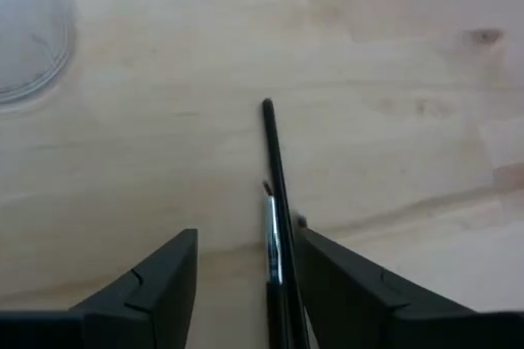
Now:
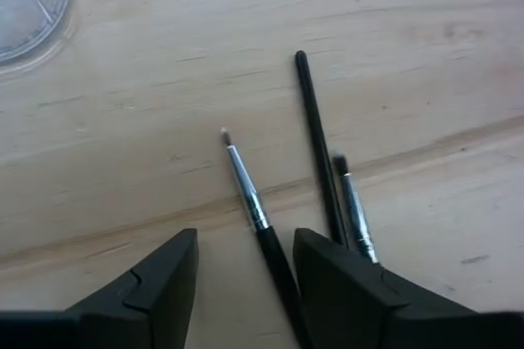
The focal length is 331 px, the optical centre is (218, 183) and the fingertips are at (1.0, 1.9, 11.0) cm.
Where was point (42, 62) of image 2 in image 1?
[41, 104]
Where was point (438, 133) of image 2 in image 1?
[403, 200]
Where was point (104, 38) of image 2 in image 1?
[103, 86]
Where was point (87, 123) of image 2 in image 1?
[80, 168]
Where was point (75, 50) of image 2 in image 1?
[73, 95]
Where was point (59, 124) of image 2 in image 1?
[54, 167]
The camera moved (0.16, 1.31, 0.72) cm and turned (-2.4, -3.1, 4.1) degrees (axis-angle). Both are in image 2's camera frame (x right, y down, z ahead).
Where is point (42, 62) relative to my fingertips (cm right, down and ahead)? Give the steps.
In image 1: (41, 104)
Lens distortion: small
With the camera's turn undone = (41, 104) rotated by (2.4, 3.1, -4.1) degrees = (56, 104)
Shift in y = 104 - 62 = 42 px
Pixels from centre = 104 - 183 = -79 px
Depth = (focal length * move down - pixels from centre * move ahead) / shift = (331 * 1.31 - (-79) * 0.72) / 42 = (433.61 - (-56.88)) / 42 = 490.49 / 42 = 11.7 cm
Right of the camera = (x - centre x) * depth / focal length = (42 - 218) * 11.7 / 331 = -6.2 cm
Down from the camera = (y - centre y) * depth / focal length = (62 - 183) * 11.7 / 331 = -4.3 cm
Offset = (right, down, depth) - fingertips = (-6.2, -4.3, 11.7) - (1.0, 1.9, 11.0) = (-7.2, -6.2, 0.7) cm
Between the fingers? no
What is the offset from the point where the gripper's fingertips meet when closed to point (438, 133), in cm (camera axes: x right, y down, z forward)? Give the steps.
In image 1: (403, 200)
Lens distortion: small
With the camera's turn undone = (403, 200) rotated by (2.4, 3.1, -4.1) degrees = (427, 172)
Shift in y = 172 - 133 = 39 px
Pixels from centre = 172 - 183 = -11 px
Depth = (focal length * move down - pixels from centre * move ahead) / shift = (331 * 1.31 - (-11) * 0.72) / 39 = (433.61 - (-7.92)) / 39 = 441.53 / 39 = 11.3 cm
Right of the camera = (x - centre x) * depth / focal length = (438 - 218) * 11.3 / 331 = 7.5 cm
Down from the camera = (y - centre y) * depth / focal length = (133 - 183) * 11.3 / 331 = -1.7 cm
Offset = (right, down, depth) - fingertips = (7.5, -1.7, 11.3) - (1.0, 1.9, 11.0) = (6.5, -3.6, 0.3) cm
Between the fingers? no
